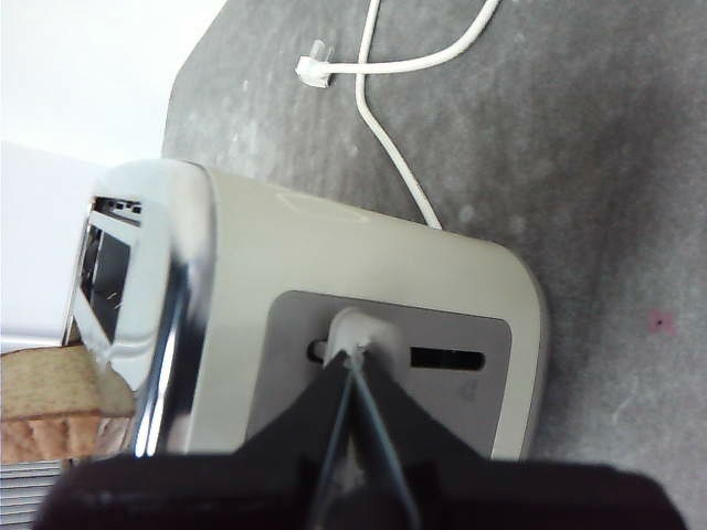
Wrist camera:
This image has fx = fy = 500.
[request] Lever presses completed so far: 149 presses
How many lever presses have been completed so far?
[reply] 149 presses
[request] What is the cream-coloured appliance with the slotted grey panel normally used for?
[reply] It is normally used for toasting bread.
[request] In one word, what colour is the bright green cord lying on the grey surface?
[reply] White
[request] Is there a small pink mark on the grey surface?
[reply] Yes, a small pink mark.
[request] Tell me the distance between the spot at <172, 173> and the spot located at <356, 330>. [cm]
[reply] 7.8
